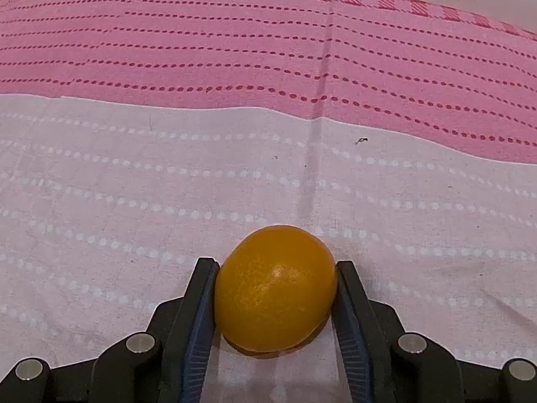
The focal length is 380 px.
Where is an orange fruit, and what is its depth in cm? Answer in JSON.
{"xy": [277, 282], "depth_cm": 9.7}
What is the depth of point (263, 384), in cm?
10.3
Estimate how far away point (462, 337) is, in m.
0.111
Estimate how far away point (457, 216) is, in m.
0.143
